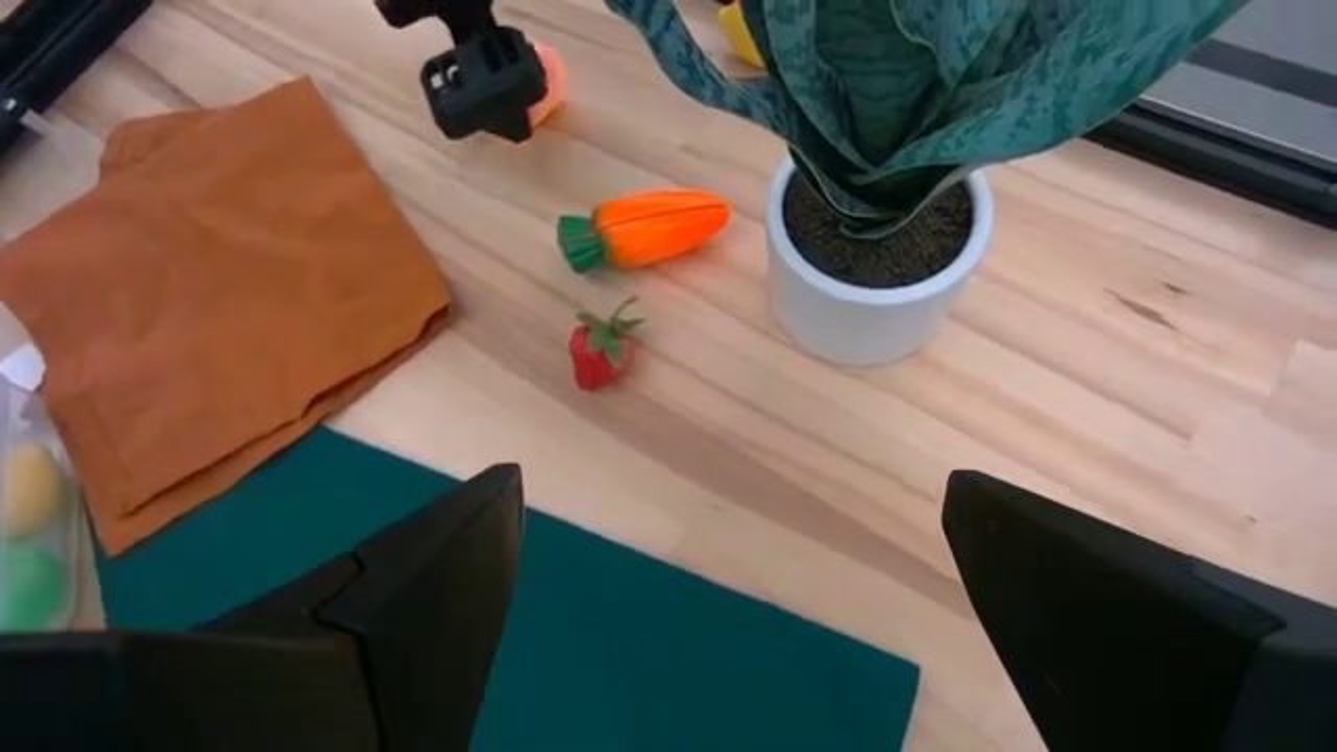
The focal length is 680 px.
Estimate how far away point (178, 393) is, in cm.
38.7
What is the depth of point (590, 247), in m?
0.362
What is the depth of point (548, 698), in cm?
31.2
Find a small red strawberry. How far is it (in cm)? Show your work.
Position in the image: (600, 343)
Edge pixels: (571, 355), (631, 338)
Size in pixels = sqrt((631 - 571)^2 + (355 - 338)^2) = 62 px
Physical size ≈ 3.2 cm
Distance = focal length * physical size / size in pixels = 680 * 3.2 / 62 = 35.1 cm
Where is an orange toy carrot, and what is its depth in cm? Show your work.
Position in the image: (648, 228)
Edge pixels: (561, 246), (729, 212)
Size in pixels = sqrt((729 - 561)^2 + (246 - 212)^2) = 171 px
Physical size ≈ 9.2 cm
Distance = focal length * physical size / size in pixels = 680 * 9.2 / 171 = 36.6 cm
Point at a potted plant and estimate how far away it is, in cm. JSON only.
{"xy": [916, 90], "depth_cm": 21.6}
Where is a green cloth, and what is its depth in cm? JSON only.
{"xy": [652, 661], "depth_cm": 31.1}
